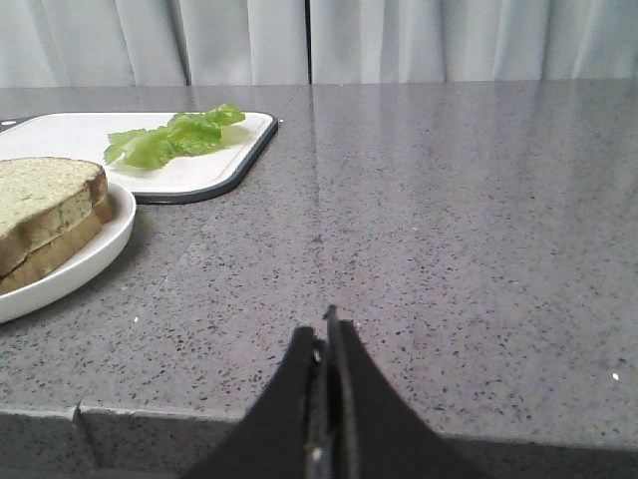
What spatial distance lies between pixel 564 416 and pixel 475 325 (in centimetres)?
5.8

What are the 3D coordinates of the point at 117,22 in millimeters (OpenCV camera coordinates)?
(-300, -310, 747)

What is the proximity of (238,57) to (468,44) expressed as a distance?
341mm

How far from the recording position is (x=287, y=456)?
65mm

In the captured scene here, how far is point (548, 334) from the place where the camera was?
0.235 metres

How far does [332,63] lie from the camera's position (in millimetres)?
746

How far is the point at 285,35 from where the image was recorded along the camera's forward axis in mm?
730

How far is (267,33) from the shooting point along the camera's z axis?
73.2 centimetres

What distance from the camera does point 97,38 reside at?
0.763 m

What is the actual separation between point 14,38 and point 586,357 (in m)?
0.890

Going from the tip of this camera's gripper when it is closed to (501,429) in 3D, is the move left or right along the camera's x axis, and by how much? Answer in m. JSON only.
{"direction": "right", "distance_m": 0.068}

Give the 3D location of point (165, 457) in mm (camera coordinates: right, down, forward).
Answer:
(-64, 98, 211)

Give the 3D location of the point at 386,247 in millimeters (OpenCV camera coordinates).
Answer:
(45, 13, 312)

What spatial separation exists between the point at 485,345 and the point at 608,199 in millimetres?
202

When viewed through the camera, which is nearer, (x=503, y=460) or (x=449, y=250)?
(x=503, y=460)

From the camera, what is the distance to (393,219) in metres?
0.346

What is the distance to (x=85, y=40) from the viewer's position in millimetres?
766

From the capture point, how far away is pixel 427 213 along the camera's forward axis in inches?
13.92

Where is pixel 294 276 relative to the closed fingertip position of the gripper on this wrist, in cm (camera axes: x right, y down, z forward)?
(-1.5, -0.3, 17.1)

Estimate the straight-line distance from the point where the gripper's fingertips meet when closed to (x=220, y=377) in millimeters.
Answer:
117

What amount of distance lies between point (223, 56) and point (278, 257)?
0.551m

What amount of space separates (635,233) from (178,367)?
288 mm

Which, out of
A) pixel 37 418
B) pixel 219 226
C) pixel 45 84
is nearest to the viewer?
pixel 37 418

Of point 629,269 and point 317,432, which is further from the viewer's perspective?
point 629,269

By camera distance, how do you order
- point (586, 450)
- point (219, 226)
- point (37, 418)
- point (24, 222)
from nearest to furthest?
1. point (586, 450)
2. point (37, 418)
3. point (24, 222)
4. point (219, 226)

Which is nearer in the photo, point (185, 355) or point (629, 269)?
point (185, 355)

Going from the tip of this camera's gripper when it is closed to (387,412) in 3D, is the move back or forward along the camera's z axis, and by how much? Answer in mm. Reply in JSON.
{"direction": "back", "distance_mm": 41}
